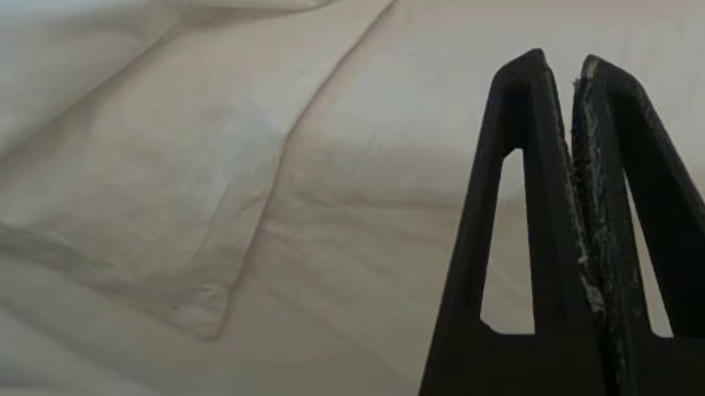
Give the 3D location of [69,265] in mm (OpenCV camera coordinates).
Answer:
(-133, 31, 446)

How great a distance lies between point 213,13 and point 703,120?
214mm

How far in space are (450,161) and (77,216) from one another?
17.1cm

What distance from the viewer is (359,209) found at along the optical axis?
0.382 m

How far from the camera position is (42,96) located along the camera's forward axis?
0.379 meters

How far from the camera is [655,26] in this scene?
13.82 inches

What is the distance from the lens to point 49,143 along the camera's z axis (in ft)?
1.301

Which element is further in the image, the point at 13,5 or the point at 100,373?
the point at 100,373

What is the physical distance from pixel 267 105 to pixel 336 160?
1.47 inches

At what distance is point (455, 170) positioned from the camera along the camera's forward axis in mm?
356

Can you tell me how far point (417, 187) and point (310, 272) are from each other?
77mm

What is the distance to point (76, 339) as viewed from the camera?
19.88 inches

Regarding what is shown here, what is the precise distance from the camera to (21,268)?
0.466 metres

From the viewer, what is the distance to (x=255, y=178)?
0.380 m

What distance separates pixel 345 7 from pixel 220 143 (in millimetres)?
81

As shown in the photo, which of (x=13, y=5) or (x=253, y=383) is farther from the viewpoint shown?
(x=253, y=383)

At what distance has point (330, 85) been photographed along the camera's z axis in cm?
37.1

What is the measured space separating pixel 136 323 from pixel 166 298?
0.040 meters

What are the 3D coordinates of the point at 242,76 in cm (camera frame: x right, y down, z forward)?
(-4.6, -5.3, 37.7)

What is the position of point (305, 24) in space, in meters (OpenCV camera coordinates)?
(-0.020, -0.077, 0.380)
